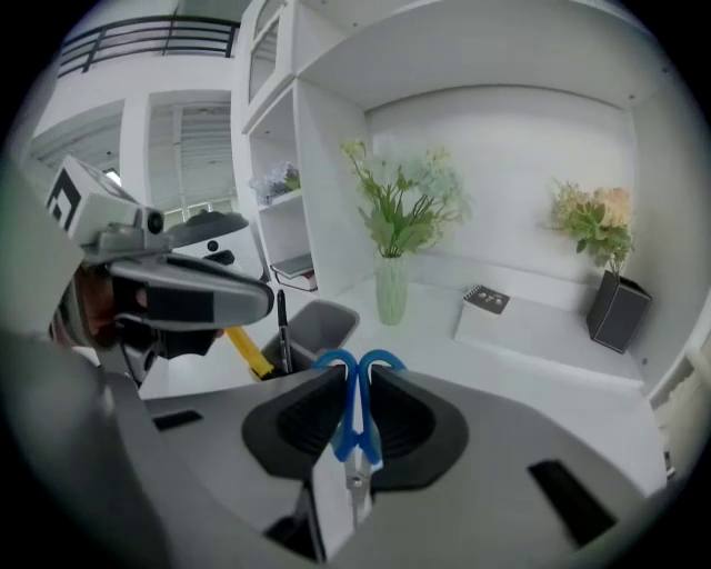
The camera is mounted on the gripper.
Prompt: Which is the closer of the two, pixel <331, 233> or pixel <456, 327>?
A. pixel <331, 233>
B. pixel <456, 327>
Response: B

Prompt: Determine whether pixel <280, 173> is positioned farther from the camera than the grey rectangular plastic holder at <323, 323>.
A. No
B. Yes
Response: B

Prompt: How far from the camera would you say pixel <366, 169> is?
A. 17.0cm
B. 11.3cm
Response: A

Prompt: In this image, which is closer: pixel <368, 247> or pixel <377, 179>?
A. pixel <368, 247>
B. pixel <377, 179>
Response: B

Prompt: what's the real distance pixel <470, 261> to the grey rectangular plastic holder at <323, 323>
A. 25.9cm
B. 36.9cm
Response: B

